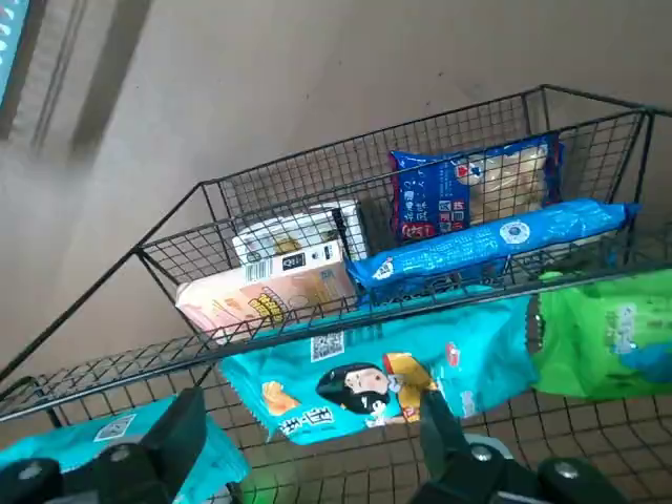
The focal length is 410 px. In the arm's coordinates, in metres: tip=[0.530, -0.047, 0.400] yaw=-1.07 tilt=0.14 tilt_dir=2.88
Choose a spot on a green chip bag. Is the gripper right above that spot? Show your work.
Green chip bag: pixel (607, 330)
Where the gripper would land: (317, 388)
Error right in the picture ~ 0.105 m
Error up in the picture ~ 0.028 m
Picture right, in the arm's axes = (cos(yaw), sin(yaw)) = (cos(-1.07), sin(-1.07)) = (0.480, -0.877)
Picture up, in the arm's axes = (-sin(yaw), cos(yaw)) = (0.877, 0.480)
Move = error right * picture right + error up * picture up = 0.105 * (0.480, -0.877) + 0.028 * (0.877, 0.480) = (0.075, -0.079) m
New position = tip + move = (0.530, -0.047) + (0.075, -0.079) = (0.605, -0.126) m
Length of the move = sqrt(0.075**2 + (-0.079)**2) = 0.109 m
Lined up (within 0.02 m)? 0.109 >= 0.02, so no
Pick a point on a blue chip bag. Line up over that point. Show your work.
Blue chip bag: pixel (353, 380)
Where the gripper would land: (317, 388)
Error right in the picture ~ 0.014 m
Error up in the picture ~ 0.005 m
Picture right, in the arm's axes = (cos(yaw), sin(yaw)) = (cos(-1.07), sin(-1.07)) = (0.480, -0.877)
Picture up, in the arm's axes = (-sin(yaw), cos(yaw)) = (0.877, 0.480)
Move = error right * picture right + error up * picture up = 0.014 * (0.480, -0.877) + 0.005 * (0.877, 0.480) = (0.011, -0.010) m
New position = tip + move = (0.530, -0.047) + (0.011, -0.010) = (0.541, -0.057) m
Length of the move = sqrt(0.011**2 + (-0.010)**2) = 0.015 m
Lined up to begin with (within 0.02 m)? 0.015 < 0.02, so yes
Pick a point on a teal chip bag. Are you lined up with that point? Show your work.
Teal chip bag: pixel (74, 445)
Where the gripper would land: (317, 388)
Error right in the picture ~ -0.122 m
Error up in the picture ~ -0.045 m
Picture right, in the arm's axes = (cos(yaw), sin(yaw)) = (cos(-1.07), sin(-1.07)) = (0.480, -0.877)
Picture up, in the arm's axes = (-sin(yaw), cos(yaw)) = (0.877, 0.480)
Move = error right * picture right + error up * picture up = -0.122 * (0.480, -0.877) + (-0.045) * (0.877, 0.480) = (-0.098, 0.085) m
New position = tip + move = (0.530, -0.047) + (-0.098, 0.085) = (0.432, 0.038) m
Length of the move = sqrt((-0.098)**2 + 0.085**2) = 0.130 m
Lined up (within 0.02 m)? 0.130 >= 0.02, so no
